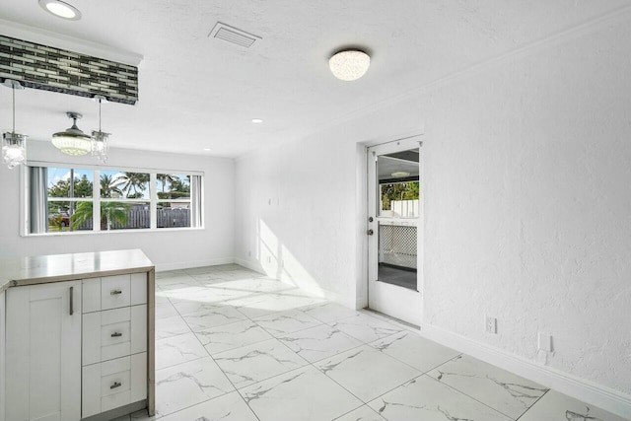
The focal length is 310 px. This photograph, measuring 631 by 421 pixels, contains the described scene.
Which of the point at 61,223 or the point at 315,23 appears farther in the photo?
the point at 61,223

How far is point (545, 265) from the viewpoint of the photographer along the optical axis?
2.17 metres

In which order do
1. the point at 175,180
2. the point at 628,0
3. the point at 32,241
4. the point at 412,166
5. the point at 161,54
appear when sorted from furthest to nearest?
the point at 175,180 → the point at 32,241 → the point at 412,166 → the point at 161,54 → the point at 628,0

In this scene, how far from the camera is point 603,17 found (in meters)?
1.87

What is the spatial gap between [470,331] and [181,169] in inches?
231

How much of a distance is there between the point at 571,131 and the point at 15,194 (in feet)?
23.2

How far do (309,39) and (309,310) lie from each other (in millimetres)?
2961

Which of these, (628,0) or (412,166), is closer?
(628,0)

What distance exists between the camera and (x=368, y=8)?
5.90 feet

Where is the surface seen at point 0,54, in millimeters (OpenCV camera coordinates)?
(-2003, -990, 1958)

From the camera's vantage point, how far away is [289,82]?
2.86 metres

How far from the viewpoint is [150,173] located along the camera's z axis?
6.07 m

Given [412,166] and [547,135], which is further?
[412,166]

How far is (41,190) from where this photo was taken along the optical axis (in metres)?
5.18

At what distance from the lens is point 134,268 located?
6.23ft

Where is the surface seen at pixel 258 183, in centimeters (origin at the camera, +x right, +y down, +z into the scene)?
(-110, -52, 599)

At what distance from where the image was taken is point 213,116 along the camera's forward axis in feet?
12.8

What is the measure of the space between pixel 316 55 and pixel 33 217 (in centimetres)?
563

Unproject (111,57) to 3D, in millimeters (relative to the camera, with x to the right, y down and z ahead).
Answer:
(-1499, -1125, 2268)

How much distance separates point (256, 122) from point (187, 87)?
4.25 feet

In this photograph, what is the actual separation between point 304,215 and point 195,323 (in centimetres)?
209

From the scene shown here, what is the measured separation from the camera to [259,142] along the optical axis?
5.33 meters

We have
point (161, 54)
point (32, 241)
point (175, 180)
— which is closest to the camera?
point (161, 54)
